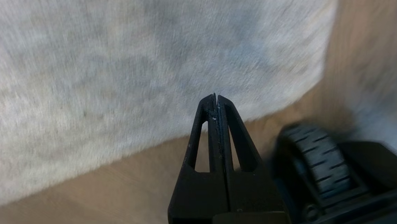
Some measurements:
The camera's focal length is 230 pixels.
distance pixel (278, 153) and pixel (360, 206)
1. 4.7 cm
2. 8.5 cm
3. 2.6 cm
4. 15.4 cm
4
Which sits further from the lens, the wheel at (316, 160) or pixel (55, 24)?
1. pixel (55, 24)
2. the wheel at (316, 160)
2
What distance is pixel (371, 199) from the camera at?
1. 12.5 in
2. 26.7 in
1
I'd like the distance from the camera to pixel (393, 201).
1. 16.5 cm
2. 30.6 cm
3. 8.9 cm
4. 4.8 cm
2
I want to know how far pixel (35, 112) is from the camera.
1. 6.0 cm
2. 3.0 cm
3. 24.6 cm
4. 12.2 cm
3
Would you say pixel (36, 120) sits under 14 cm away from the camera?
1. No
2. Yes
1
